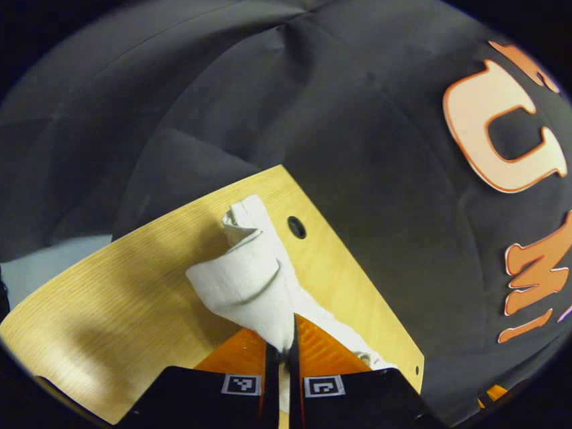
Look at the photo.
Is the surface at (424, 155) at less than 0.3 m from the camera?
No

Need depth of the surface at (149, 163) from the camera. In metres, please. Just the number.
0.383

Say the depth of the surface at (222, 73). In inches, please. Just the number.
11.4

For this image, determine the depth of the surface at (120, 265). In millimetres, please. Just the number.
145

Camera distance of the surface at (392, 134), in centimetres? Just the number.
36.8

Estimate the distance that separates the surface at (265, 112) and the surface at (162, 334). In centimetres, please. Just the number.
45.4

